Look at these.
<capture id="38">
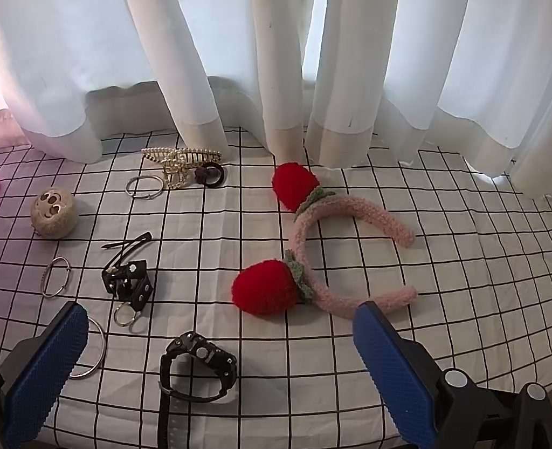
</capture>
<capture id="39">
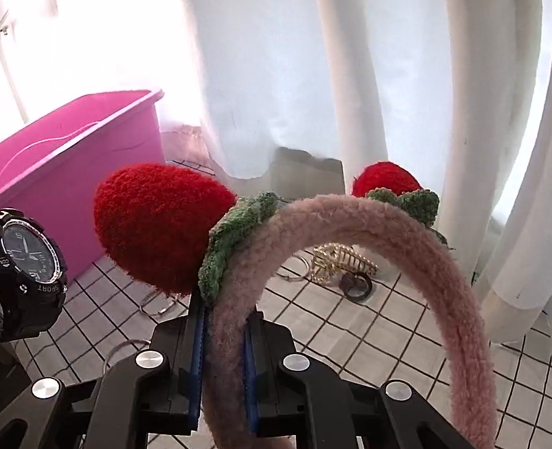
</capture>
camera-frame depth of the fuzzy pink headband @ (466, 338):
4 inches
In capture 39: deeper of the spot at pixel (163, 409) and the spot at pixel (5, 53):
The spot at pixel (5, 53)
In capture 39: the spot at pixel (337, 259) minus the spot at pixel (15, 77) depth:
-5 inches
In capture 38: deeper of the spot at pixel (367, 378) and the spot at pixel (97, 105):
The spot at pixel (97, 105)
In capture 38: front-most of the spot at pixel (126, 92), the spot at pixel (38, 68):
The spot at pixel (38, 68)
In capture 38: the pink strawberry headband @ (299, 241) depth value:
14 inches
